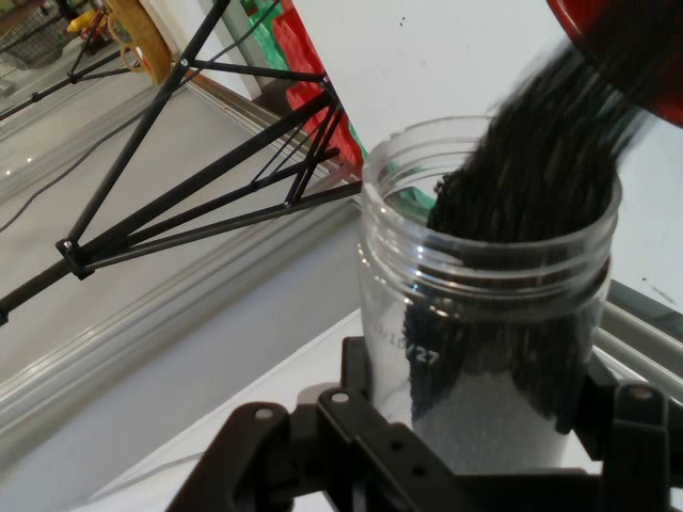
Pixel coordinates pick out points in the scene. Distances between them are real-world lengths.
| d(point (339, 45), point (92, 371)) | 710 millimetres |
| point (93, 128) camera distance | 2586 millimetres |
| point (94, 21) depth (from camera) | 2570 millimetres |
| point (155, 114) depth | 873 millimetres |
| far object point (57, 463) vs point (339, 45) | point (57, 463) |
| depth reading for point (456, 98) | 525 millimetres |
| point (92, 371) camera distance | 1086 millimetres |
